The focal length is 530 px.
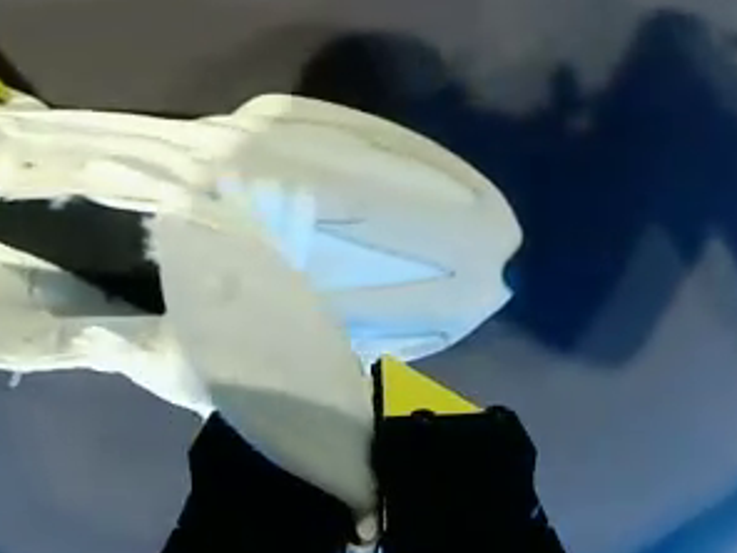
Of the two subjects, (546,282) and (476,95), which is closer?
(476,95)

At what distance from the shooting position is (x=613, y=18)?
20.7 cm

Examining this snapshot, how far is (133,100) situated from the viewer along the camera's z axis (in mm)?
200

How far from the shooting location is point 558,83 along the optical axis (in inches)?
8.46

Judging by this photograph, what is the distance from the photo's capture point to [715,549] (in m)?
0.354

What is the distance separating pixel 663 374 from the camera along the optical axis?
10.78 inches

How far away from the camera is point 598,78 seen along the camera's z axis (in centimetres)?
21.6

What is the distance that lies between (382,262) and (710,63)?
212 mm

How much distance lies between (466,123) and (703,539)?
409 millimetres

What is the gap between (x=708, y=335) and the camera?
0.886 ft

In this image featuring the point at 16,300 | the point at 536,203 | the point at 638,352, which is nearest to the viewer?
the point at 16,300

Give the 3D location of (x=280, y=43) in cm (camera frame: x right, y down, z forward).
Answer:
(-3.7, -9.5, 19.9)

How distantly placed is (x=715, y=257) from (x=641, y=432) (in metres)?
0.114

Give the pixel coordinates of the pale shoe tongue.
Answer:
(270, 340)

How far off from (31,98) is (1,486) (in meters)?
0.251

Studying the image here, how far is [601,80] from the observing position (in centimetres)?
21.6

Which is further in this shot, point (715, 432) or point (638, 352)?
point (715, 432)

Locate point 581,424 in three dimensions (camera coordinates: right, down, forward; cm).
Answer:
(12.0, 9.0, 27.6)
